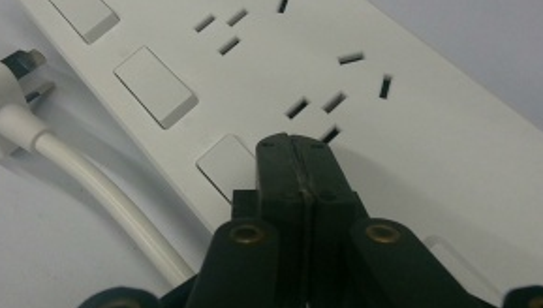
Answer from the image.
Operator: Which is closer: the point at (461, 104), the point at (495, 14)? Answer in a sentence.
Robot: Between the point at (461, 104) and the point at (495, 14), the lens is nearest to the point at (461, 104).
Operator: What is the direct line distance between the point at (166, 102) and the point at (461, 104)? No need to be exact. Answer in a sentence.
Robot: The distance of the point at (166, 102) from the point at (461, 104) is about 85 mm.
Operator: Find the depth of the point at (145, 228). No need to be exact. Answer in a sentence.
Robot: The depth of the point at (145, 228) is 118 mm.
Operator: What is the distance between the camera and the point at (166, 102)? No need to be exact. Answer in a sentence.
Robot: The estimated depth of the point at (166, 102) from the camera is 124 mm.
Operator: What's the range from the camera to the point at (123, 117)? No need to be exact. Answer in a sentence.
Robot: The point at (123, 117) has a depth from the camera of 125 mm.
